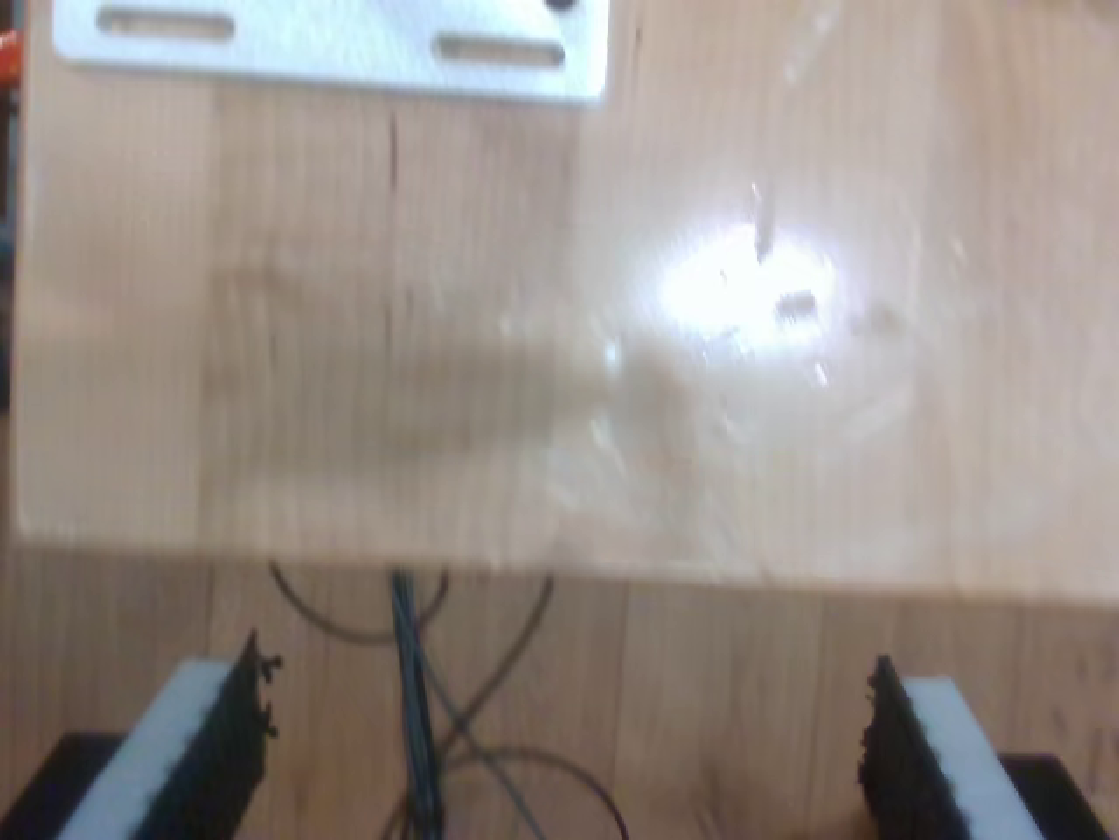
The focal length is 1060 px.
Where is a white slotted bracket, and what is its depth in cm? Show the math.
Location: (333, 44)
Opposite edges: (56, 52), (607, 52)
Apparent size = 607 - 56 = 551 px
Physical size ~ 13.4 cm
Distance = focal length * physical size / apparent size = 1060 * 13.4 / 551 = 25.8 cm
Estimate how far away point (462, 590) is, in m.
0.847
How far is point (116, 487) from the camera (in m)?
0.271
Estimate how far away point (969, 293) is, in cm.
28.6
